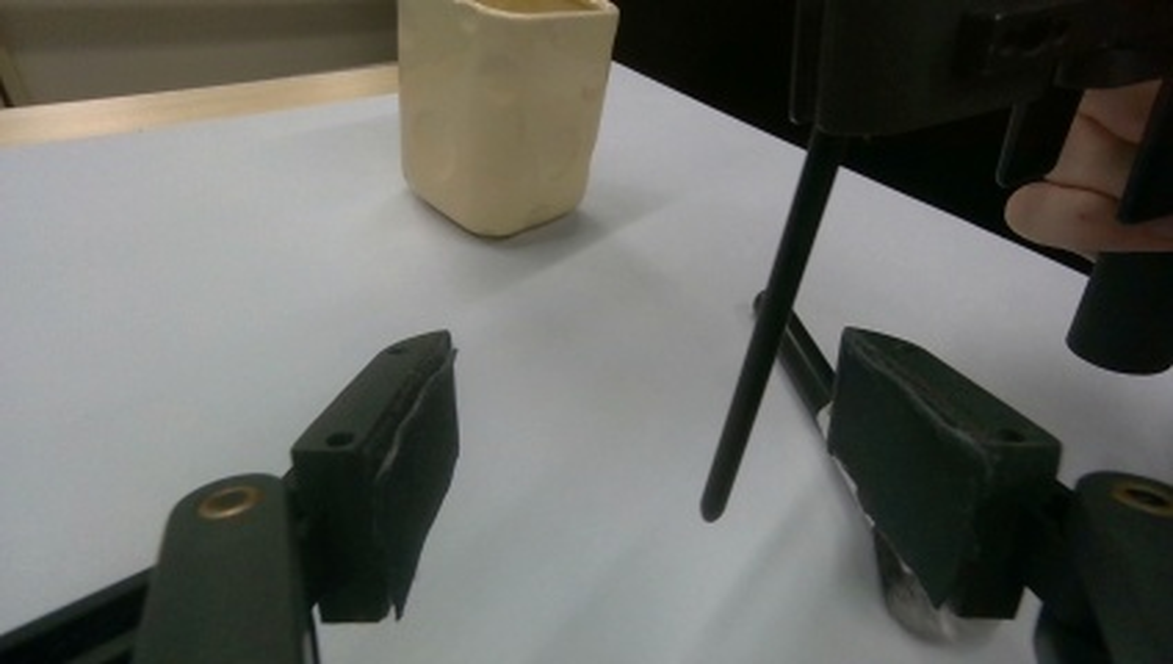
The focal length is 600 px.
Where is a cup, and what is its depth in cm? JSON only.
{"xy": [502, 59], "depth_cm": 24.5}
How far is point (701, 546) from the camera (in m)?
0.196
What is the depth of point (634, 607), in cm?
17.7
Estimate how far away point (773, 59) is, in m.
0.801
